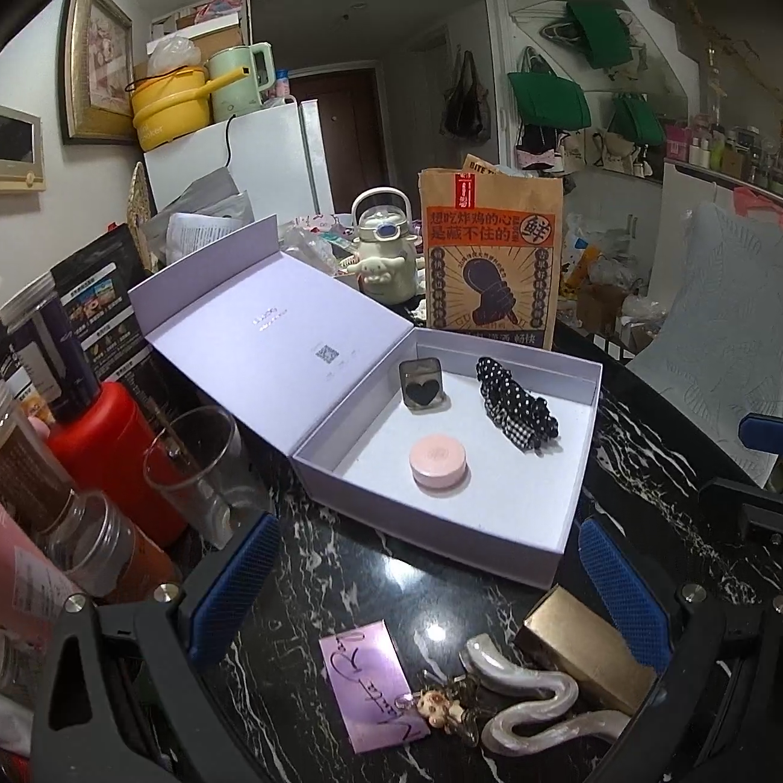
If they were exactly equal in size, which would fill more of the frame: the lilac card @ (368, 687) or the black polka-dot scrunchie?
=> the lilac card
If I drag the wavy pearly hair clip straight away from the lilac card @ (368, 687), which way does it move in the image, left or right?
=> right
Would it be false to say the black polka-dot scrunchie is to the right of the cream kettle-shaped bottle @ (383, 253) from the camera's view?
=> no
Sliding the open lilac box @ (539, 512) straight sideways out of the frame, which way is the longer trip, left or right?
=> left
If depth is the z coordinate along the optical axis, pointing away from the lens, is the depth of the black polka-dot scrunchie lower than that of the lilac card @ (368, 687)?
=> no
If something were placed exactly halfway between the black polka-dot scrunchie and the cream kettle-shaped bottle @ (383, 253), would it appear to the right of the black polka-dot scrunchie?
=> no
